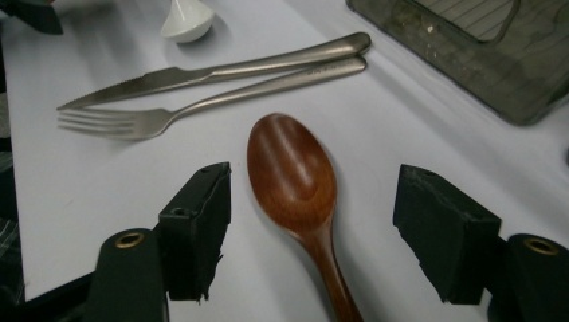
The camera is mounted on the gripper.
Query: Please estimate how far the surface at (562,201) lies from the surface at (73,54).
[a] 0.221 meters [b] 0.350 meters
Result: b
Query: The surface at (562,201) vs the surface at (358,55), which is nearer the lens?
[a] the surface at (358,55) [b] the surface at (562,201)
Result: b
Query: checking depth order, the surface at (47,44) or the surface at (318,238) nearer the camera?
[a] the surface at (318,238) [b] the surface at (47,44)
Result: a
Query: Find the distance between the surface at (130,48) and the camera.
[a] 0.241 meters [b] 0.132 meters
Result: a
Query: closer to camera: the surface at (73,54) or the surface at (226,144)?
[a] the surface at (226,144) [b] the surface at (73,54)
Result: a
